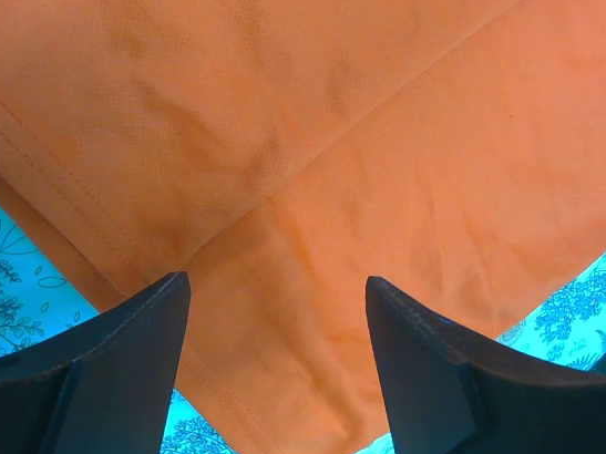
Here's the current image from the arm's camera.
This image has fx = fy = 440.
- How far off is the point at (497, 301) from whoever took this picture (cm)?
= 26.9
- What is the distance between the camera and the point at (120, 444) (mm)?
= 86
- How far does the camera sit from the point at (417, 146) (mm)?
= 212
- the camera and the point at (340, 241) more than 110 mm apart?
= yep
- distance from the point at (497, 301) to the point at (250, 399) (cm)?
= 16.0
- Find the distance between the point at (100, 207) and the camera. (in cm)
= 15.5
